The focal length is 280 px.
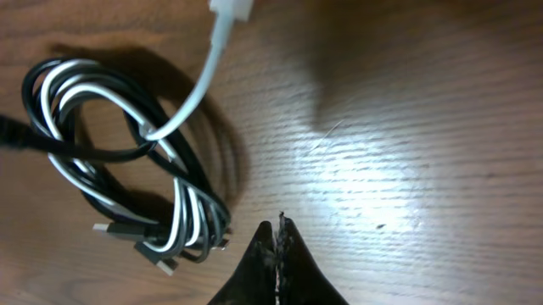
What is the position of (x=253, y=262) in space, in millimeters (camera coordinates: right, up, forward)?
(-4, -27, 67)

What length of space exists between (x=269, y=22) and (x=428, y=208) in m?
0.107

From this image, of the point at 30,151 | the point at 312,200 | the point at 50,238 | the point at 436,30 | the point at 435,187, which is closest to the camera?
the point at 436,30

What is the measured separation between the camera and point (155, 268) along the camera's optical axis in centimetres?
22.5

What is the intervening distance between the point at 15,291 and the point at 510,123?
542 millimetres

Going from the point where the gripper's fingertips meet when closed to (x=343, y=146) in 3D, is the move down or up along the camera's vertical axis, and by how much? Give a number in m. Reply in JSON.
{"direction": "up", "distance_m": 0.037}

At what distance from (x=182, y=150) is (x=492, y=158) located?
0.129m

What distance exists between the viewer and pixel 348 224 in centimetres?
14.3

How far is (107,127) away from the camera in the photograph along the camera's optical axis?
16.5 centimetres

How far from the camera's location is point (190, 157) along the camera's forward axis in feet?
0.430

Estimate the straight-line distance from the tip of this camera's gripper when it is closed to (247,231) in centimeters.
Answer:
7.6

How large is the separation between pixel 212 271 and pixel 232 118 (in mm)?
126

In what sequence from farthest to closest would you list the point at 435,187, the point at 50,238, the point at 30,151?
1. the point at 50,238
2. the point at 30,151
3. the point at 435,187

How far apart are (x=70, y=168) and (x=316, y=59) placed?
6.19 inches

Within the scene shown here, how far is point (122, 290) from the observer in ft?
0.865

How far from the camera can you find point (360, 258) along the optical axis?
15.0cm

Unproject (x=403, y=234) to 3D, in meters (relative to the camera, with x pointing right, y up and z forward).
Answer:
(0.066, -0.041, 0.135)

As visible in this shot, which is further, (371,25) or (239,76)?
(239,76)

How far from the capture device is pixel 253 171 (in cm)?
14.5

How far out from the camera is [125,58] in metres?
0.137

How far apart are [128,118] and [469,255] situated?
0.574 feet

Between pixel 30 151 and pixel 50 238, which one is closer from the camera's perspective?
pixel 30 151

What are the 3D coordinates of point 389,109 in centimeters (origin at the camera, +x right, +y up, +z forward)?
(4.8, 1.7, 10.9)

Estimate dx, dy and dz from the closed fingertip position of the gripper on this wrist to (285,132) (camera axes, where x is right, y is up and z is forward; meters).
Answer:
(0.008, 0.044, 0.034)

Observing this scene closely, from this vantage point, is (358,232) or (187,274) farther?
(187,274)

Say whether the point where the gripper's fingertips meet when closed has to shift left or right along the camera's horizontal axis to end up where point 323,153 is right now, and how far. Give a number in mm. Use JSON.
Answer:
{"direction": "right", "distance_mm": 26}

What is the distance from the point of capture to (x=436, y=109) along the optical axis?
10.4 cm
